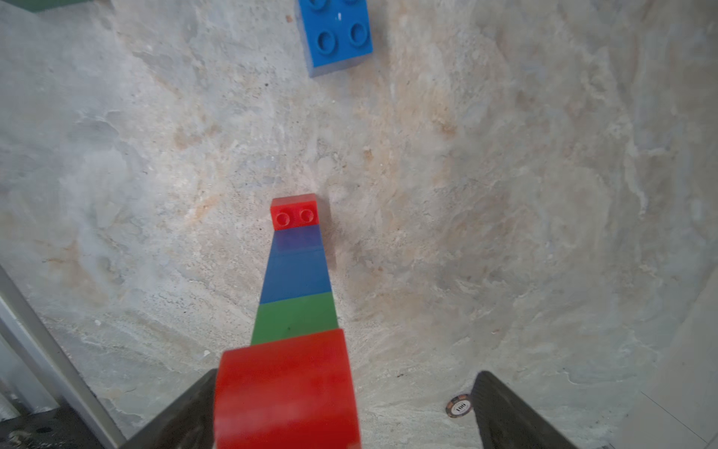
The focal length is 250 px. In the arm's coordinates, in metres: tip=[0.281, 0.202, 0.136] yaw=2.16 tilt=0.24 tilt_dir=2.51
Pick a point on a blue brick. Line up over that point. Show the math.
Blue brick: pixel (333, 22)
Spot straight below the gripper: (318, 241)
Offset right in the image ≈ 0.008 m
Offset up in the image ≈ 0.126 m
Image right, in the arm's axes = (cos(yaw), sin(yaw)) = (cos(2.16), sin(2.16)) = (-0.556, 0.831)
Image up, in the arm's axes = (-sin(yaw), cos(yaw)) = (-0.831, -0.556)
Move = offset right · image right + offset up · image up = 0.008 · (-0.556, 0.831) + 0.126 · (-0.831, -0.556) = (-0.109, -0.063) m
Goal = tip + move = (0.281, 0.202) + (-0.109, -0.063) = (0.172, 0.139) m
Length of the move = √((-0.109)² + (-0.063)²) = 0.126 m
Lined up before moving (within 0.02 m)? 0.126 ≥ 0.02, so no
